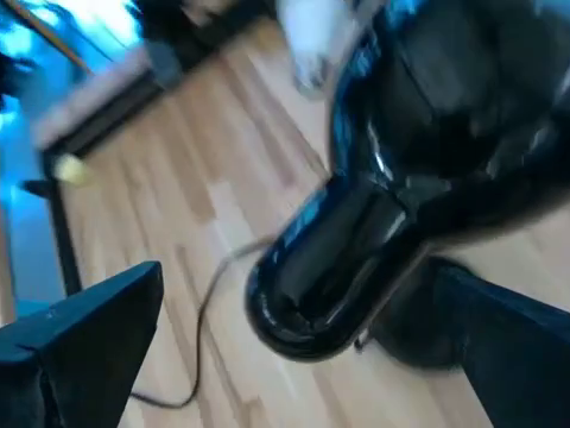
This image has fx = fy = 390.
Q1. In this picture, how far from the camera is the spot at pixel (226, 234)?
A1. 58.4 cm

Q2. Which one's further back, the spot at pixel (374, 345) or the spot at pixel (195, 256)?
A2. the spot at pixel (195, 256)

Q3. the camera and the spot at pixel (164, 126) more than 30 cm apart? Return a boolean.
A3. true

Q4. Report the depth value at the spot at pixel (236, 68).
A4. 68.0 cm

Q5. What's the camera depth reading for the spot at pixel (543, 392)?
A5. 7.3 cm

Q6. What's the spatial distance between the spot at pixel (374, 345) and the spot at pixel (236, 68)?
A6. 50.8 cm

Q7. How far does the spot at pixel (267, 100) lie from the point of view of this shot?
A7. 63.6 cm

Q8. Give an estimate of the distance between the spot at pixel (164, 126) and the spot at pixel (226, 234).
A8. 26.8 cm

